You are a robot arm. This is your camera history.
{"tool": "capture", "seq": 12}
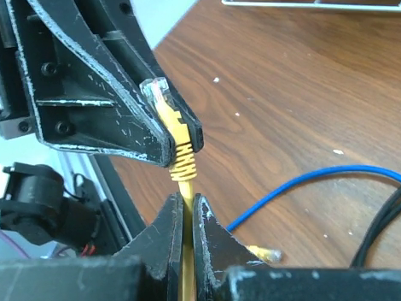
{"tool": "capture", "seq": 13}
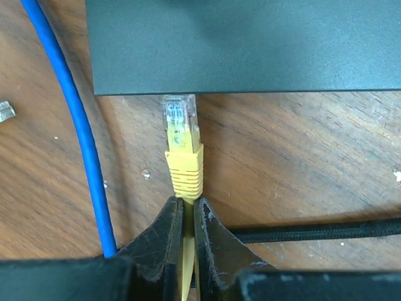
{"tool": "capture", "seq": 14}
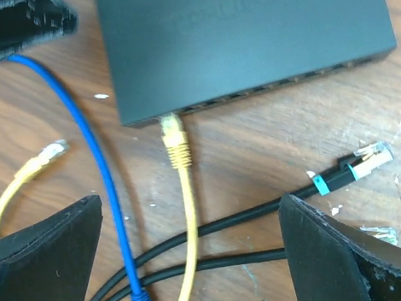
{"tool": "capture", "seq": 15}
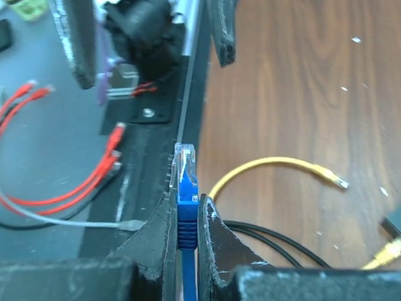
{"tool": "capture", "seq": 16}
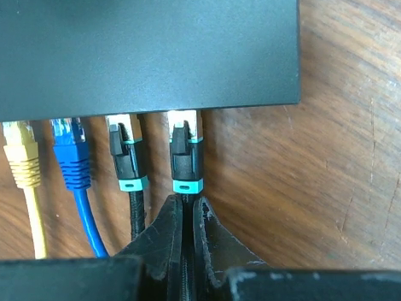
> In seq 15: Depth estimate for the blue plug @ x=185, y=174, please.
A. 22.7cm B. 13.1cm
B
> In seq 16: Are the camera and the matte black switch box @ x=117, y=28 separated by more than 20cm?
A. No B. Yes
A
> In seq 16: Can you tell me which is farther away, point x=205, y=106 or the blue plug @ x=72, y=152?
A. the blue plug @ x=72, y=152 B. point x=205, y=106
A
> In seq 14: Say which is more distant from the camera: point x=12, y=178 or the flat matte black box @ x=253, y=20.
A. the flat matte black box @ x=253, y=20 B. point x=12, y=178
B
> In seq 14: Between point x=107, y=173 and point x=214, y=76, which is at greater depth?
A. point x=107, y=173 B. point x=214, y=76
A
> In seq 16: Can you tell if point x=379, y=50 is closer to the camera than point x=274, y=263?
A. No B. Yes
B
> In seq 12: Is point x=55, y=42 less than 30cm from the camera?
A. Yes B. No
A
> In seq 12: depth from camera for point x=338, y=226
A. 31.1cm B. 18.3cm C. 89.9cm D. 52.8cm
A
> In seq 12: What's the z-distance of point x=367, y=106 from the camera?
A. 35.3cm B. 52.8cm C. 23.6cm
A
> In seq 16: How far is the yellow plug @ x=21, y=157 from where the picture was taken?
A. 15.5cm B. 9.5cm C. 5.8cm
A
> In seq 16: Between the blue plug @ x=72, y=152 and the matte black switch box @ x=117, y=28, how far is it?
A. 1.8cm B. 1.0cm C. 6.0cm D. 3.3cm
C
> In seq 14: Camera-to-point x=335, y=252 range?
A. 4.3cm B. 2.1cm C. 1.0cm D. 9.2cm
D
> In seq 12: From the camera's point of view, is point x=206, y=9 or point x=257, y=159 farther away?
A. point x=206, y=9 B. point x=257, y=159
A
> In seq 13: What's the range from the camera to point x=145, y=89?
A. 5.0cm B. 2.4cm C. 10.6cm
C
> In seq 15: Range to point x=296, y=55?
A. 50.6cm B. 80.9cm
A
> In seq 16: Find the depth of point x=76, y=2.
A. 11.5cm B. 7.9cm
A
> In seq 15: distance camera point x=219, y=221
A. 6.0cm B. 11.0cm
B
